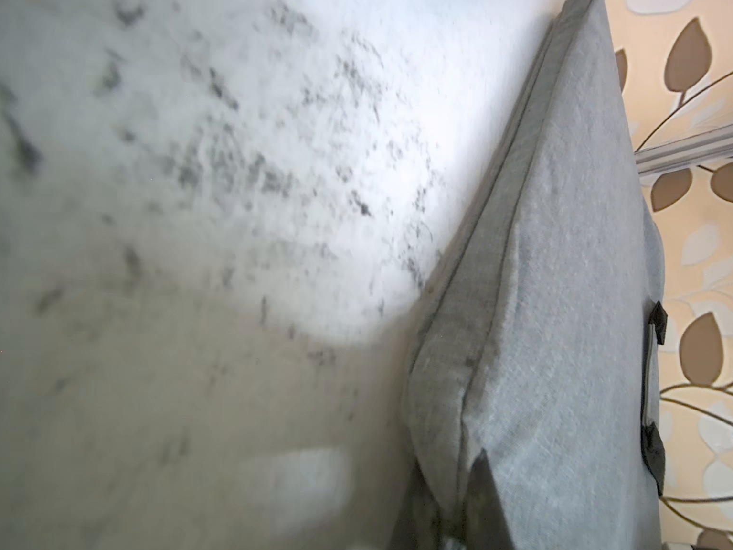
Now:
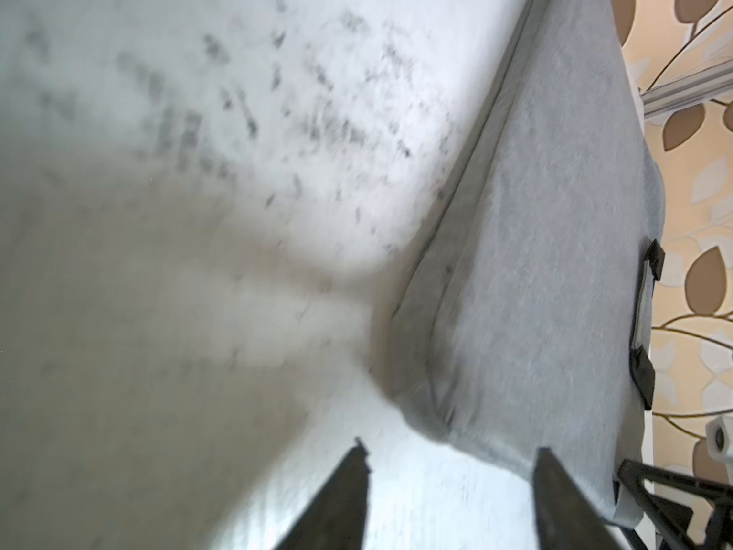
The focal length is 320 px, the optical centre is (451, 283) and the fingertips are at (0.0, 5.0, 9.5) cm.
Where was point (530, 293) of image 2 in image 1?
[549, 390]
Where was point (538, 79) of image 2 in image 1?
[559, 132]
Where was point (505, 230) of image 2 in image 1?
[523, 315]
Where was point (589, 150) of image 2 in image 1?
[607, 210]
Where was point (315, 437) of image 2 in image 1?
out of view
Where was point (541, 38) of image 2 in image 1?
[560, 90]
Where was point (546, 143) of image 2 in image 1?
[570, 204]
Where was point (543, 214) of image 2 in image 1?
[567, 288]
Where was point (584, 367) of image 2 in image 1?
[608, 470]
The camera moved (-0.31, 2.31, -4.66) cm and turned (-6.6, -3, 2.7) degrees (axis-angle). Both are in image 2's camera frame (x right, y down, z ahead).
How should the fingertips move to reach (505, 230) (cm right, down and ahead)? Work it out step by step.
In image 1: (523, 315)
Lens distortion: small, but non-square pixels can throw off triangulation
Estimated depth ≈ 15.2 cm
Right of the camera ≈ 2.6 cm
Down from the camera ≈ -2.3 cm
Offset = (right, down, depth) − fingertips = (2.6, -2.3, 15.2) − (0.0, 5.0, 9.5) = (2.6, -7.3, 5.7) cm
If I closed now, would that point be between the fingertips? no
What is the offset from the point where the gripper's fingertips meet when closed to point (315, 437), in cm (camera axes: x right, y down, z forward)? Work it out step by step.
In image 1: out of view, so can't triangulate
Estimated depth ≈ 10.8 cm
Right of the camera ≈ -4.6 cm
Down from the camera ≈ 4.9 cm
Offset = (right, down, depth) − fingertips = (-4.6, 4.9, 10.8) − (0.0, 5.0, 9.5) = (-4.6, -0.1, 1.3) cm
If I closed now, would that point be between the fingertips? maybe
